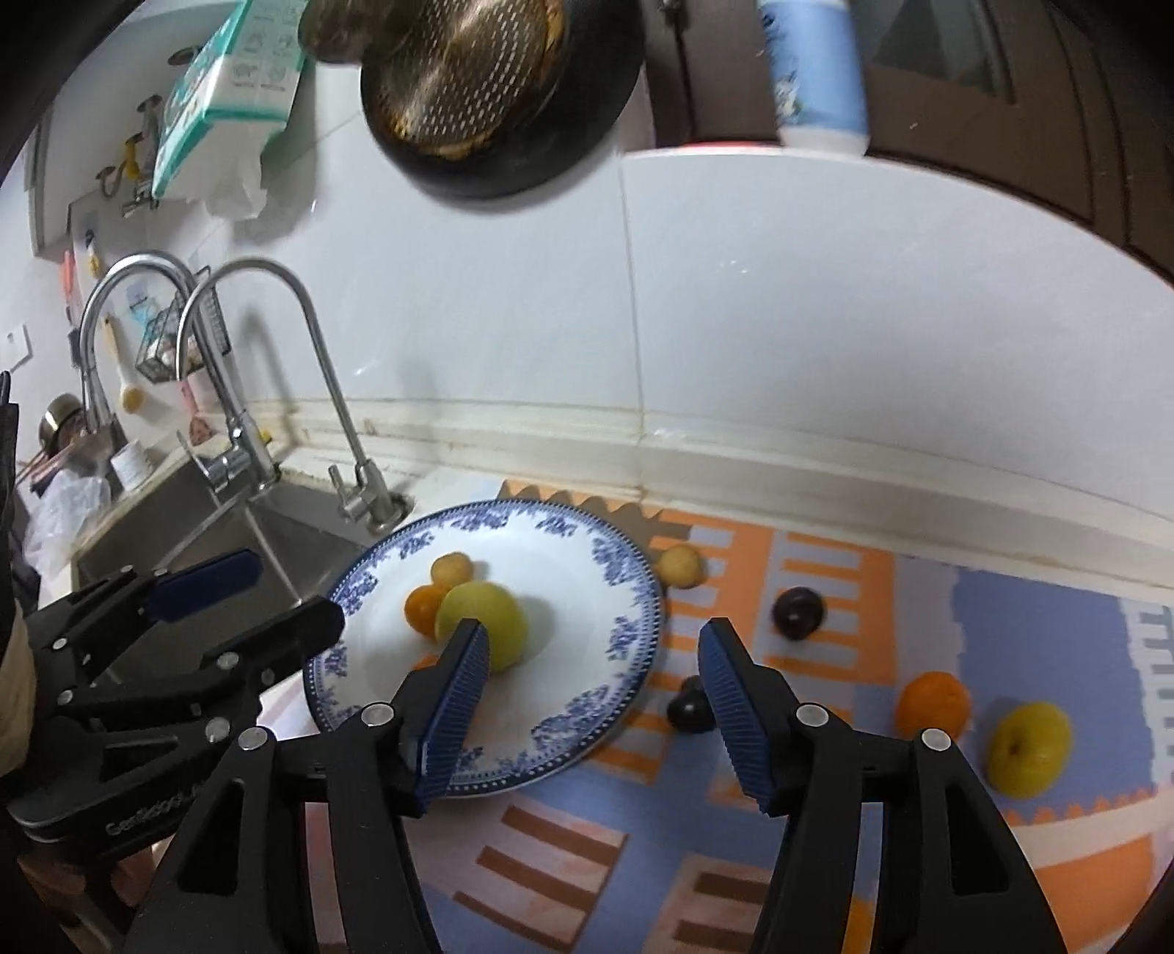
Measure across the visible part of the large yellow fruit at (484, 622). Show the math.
Real span ≈ 4.7 cm
Edges: (442, 600), (524, 644)
Apparent span = √((524 - 442)² + (644 - 600)²) = 93 px
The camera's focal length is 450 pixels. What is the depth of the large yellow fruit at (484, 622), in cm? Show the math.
Distance = focal length · real span / apparent span = 450 · 4.7 / 93 = 22.7 cm
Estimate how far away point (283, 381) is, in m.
0.499
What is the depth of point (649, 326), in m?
0.281
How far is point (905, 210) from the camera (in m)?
0.166
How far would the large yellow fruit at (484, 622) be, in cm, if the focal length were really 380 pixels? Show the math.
Distance = focal length · real span / apparent span = 380 · 4.7 / 93 = 19.2 cm
